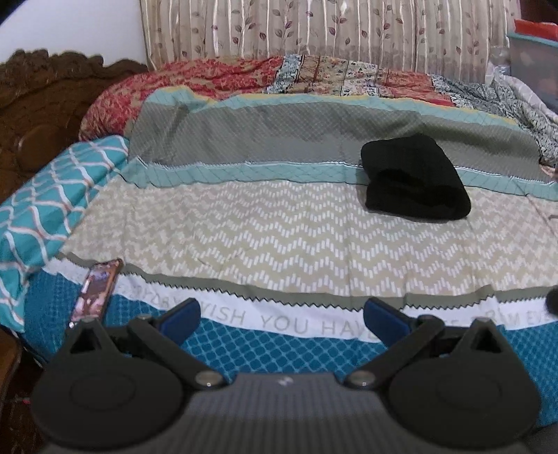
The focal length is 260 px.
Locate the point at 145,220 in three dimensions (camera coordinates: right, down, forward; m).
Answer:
(-0.287, -0.039, 0.476)

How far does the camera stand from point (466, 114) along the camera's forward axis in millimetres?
591

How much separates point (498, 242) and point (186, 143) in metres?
0.79

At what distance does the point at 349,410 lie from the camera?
4.7cm

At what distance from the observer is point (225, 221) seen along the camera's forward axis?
43.2cm

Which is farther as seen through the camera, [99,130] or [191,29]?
[191,29]

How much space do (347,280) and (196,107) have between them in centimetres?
74.4

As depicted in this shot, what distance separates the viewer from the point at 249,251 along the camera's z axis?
1.211ft

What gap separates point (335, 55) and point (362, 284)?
50.31 inches

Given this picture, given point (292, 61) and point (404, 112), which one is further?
point (292, 61)

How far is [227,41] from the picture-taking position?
107.1 cm

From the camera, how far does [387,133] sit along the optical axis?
0.63 m

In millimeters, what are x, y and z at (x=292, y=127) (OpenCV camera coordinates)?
(19, -310, 672)

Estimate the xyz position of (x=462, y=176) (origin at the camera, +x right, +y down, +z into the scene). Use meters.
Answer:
(0.402, -0.143, 0.475)

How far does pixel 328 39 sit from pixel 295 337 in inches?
53.87

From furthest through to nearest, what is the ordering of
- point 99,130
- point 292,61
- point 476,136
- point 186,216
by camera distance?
point 292,61
point 99,130
point 476,136
point 186,216

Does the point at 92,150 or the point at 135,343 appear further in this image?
the point at 92,150

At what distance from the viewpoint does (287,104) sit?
0.69 m

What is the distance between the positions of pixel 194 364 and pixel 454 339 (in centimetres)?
9.3

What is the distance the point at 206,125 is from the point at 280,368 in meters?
0.70

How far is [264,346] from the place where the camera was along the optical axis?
10.09 inches

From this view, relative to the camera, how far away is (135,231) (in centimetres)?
44.5

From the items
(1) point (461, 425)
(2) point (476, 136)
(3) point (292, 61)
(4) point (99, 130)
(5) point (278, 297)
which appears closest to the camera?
(1) point (461, 425)
